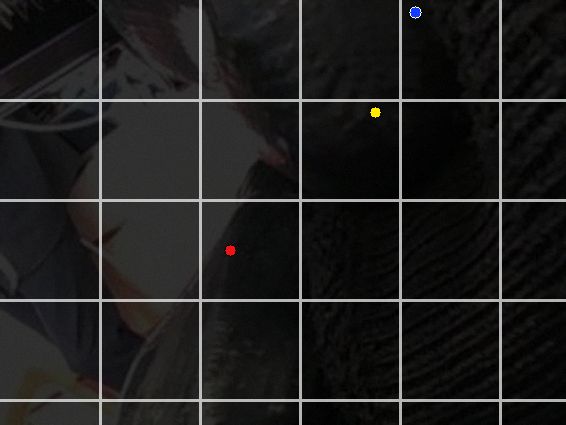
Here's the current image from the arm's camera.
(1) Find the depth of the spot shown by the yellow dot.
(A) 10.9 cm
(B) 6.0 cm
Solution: (B)
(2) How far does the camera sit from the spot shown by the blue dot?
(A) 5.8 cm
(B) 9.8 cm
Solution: (A)
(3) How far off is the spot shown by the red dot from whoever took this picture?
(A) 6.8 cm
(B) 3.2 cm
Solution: (A)
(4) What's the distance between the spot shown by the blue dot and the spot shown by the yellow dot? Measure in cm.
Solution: 0.8 cm.
